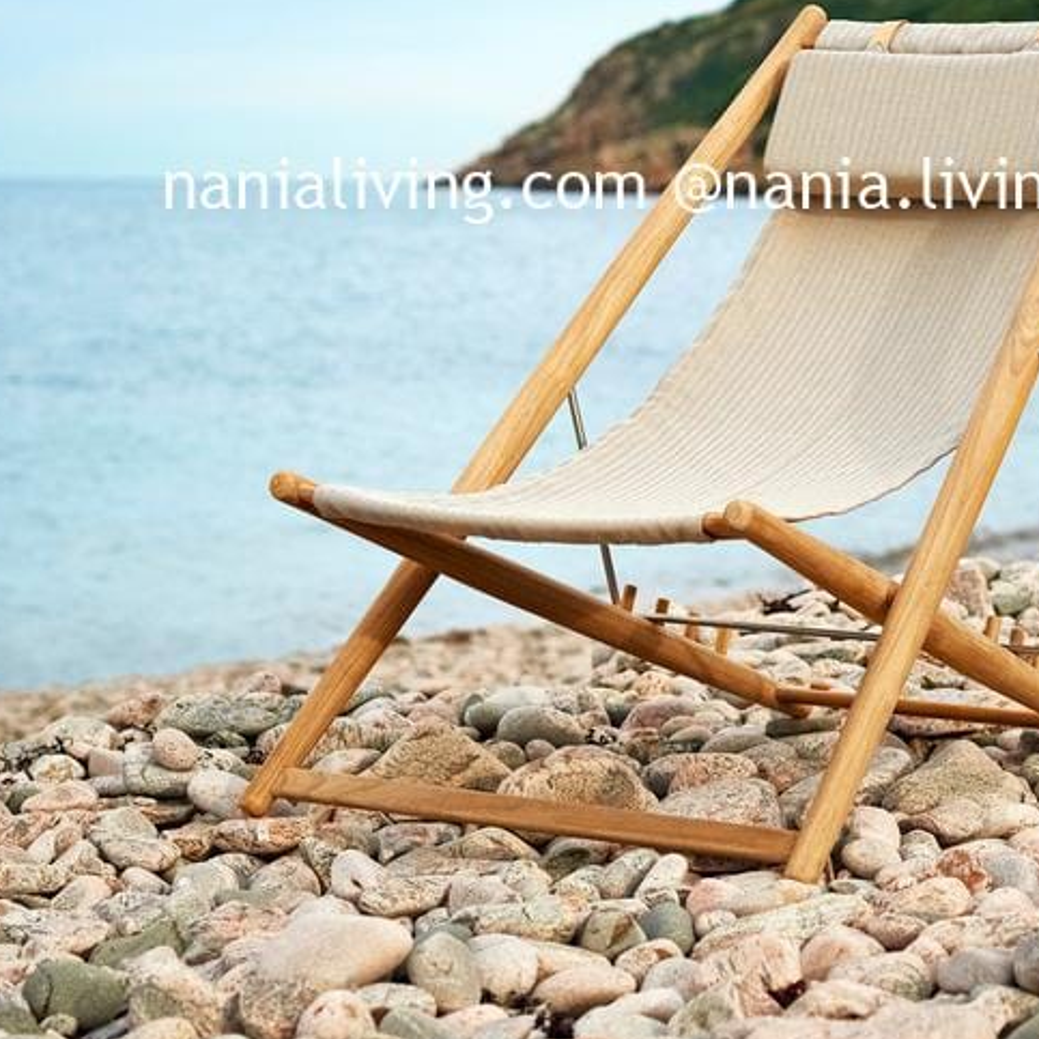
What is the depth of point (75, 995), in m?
2.561
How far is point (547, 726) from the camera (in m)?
3.723
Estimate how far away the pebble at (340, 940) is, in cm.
253.1
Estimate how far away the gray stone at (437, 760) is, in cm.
349.6
